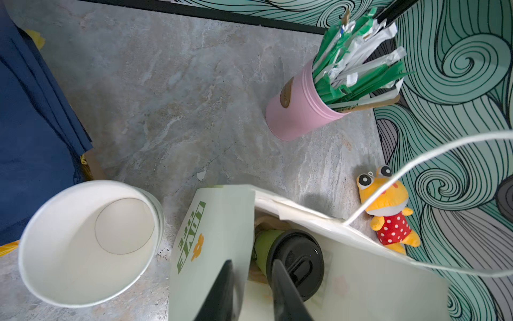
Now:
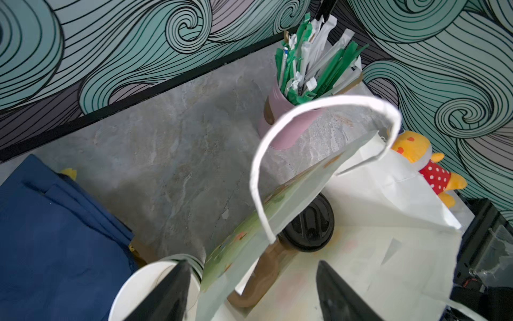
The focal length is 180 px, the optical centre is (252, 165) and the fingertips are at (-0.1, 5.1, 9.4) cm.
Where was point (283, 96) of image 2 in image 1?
[312, 81]
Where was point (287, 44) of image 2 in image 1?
[343, 26]
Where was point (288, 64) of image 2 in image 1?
[335, 48]
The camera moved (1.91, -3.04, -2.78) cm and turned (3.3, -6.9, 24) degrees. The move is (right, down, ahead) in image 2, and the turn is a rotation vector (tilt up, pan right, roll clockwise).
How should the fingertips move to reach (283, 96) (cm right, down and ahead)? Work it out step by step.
Match in image 1: (312, 81)
Lens distortion: small
With the camera's turn undone = (312, 81) rotated by (-3.3, 6.9, -24) degrees = (296, 69)
Disparity in y = 69 − 96 = -27 px
Pixels from centre = 69 − 165 = -96 px
Depth = (focal length × move down − pixels from centre × move ahead) / disparity = (180 × (-3.04) − (-96) × (-2.78)) / (-27) = (-547.2 − 266.88) / (-27) = -814.08 / (-27) = 30.2 cm
Right of the camera ≈ 5.1 cm
Down from the camera ≈ -10.7 cm
From the fingertips = (right, down, depth) − fingertips = (5.1, -10.7, 30.2) − (-0.1, 5.1, 9.4) = (5.2, -15.8, 20.8) cm
Is that point where the fingertips would close? no
